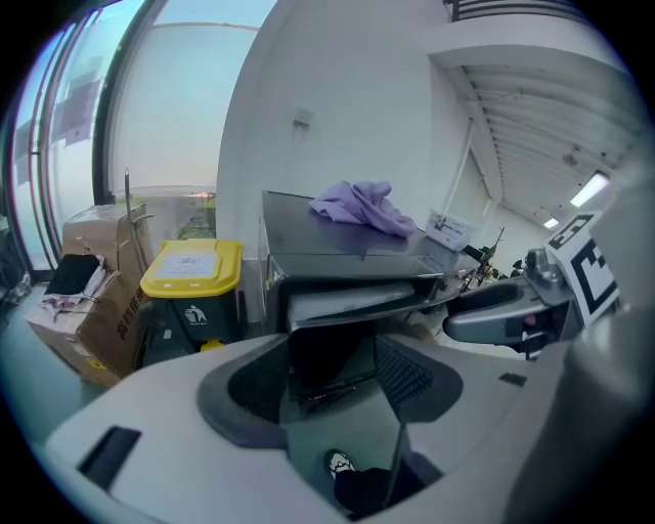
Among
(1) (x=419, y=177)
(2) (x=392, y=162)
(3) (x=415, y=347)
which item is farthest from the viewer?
(1) (x=419, y=177)

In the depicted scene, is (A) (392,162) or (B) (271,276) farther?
(A) (392,162)

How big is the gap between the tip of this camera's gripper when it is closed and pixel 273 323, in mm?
53

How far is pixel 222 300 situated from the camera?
476 millimetres

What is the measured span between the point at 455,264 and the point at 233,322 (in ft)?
2.621

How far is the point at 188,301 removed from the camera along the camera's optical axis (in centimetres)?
42.0

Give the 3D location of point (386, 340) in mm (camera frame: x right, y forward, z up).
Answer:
(33, 80, -46)

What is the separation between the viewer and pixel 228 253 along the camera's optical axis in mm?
598

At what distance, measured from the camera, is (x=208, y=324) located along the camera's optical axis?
0.522 metres

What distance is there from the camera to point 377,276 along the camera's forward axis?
5.61 inches

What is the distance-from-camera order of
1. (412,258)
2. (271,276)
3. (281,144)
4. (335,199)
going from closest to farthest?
1. (271,276)
2. (412,258)
3. (335,199)
4. (281,144)

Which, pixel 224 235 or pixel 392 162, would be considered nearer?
pixel 224 235

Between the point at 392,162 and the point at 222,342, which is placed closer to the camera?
the point at 222,342

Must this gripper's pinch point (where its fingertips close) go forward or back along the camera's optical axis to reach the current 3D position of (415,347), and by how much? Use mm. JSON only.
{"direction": "back", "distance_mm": 46}

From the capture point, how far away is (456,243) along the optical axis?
360 mm

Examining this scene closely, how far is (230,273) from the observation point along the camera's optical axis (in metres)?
0.502

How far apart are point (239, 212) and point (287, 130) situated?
0.482 meters

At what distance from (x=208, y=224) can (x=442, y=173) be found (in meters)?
2.236

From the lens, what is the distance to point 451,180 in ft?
4.892

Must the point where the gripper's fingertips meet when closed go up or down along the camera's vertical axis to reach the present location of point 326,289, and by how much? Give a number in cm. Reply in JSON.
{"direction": "up", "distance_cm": 3.1}

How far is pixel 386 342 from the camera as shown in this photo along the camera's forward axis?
7.9cm

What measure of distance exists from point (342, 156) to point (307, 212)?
2.428 ft

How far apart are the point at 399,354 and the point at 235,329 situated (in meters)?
0.804

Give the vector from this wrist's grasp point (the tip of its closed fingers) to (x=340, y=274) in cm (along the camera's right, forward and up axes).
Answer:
(0.1, 1.8, 4.1)

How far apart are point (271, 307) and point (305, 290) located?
1.26 inches

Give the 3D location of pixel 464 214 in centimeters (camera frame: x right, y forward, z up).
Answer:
(267.2, 243.4, 91.8)

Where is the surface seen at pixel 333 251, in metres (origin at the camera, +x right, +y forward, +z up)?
(0.003, 0.139, 0.008)
